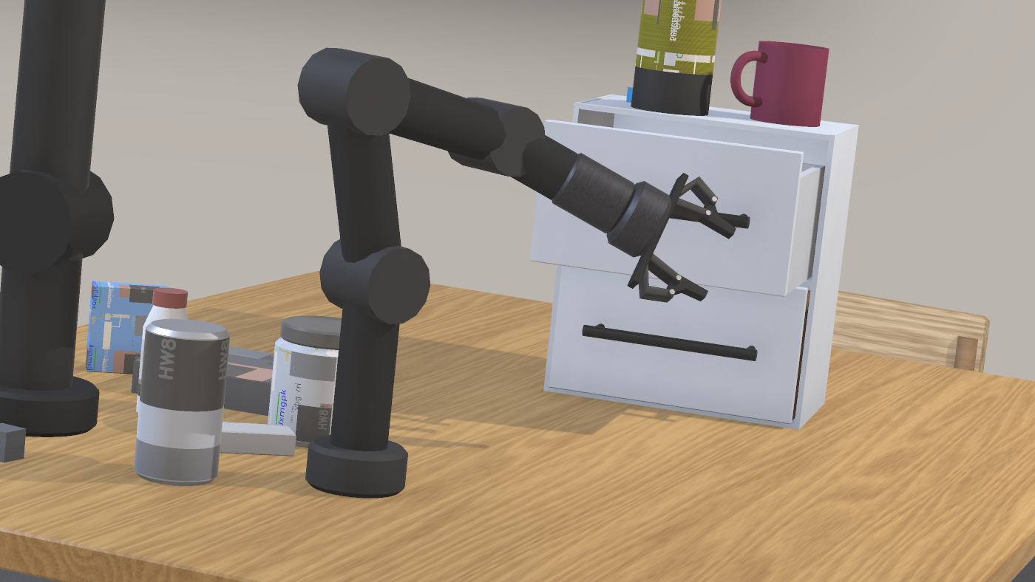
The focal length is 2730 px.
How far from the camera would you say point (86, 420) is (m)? 2.27
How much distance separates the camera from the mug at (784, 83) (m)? 2.63
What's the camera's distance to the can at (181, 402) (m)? 2.12
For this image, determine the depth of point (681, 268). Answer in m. 2.49
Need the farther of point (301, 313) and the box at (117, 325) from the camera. point (301, 313)
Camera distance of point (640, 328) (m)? 2.64
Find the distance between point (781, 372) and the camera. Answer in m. 2.60
